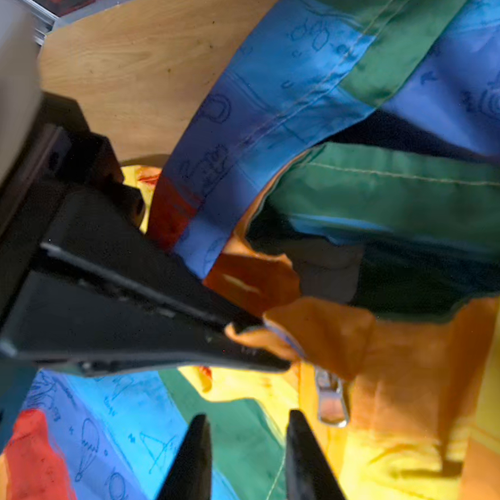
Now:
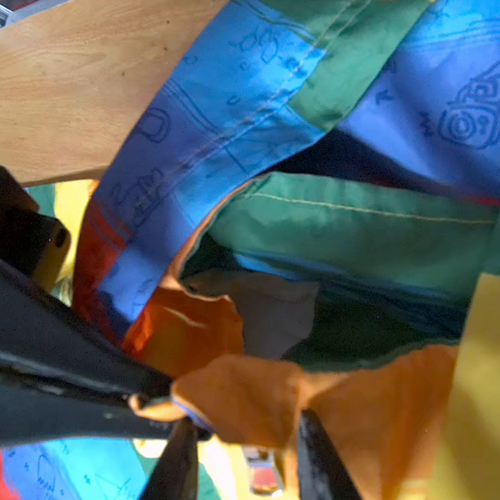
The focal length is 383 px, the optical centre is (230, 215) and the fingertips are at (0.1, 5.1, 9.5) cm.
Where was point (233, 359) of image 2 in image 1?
[313, 300]
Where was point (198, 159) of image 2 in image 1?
[259, 135]
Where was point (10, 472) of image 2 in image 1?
[55, 436]
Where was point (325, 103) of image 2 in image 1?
[374, 83]
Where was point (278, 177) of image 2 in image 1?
[332, 147]
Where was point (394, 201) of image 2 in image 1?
[438, 168]
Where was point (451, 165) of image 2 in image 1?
[491, 138]
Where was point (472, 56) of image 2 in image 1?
out of view
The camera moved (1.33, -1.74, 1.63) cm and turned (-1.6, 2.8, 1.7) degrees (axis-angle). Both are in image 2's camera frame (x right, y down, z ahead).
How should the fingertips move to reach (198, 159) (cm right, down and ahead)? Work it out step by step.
Same point in image 1: (259, 135)
Lens distortion: small, but non-square pixels can throw off triangulation
Depth by eye: about 13.2 cm
Right of the camera = (x - centre x) * depth / focal length = (198 - 230) * 13.2 / 383 = -1.1 cm
Down from the camera = (y - centre y) * depth / focal length = (159 - 215) * 13.2 / 383 = -1.9 cm
From the fingertips = (right, down, depth) - fingertips = (-1.1, -1.9, 13.2) - (0.1, 5.1, 9.5) = (-1.2, -7.0, 3.7) cm
Between the fingers? no
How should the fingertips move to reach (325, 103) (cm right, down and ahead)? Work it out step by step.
Same point in image 1: (374, 83)
Lens distortion: small, but non-square pixels can throw off triangulation
Depth by eye: about 14.0 cm
Right of the camera: about 3.5 cm
Down from the camera: about -3.8 cm
From the fingertips = (right, down, depth) - fingertips = (3.5, -3.8, 14.0) - (0.1, 5.1, 9.5) = (3.4, -8.9, 4.5) cm
Between the fingers? no
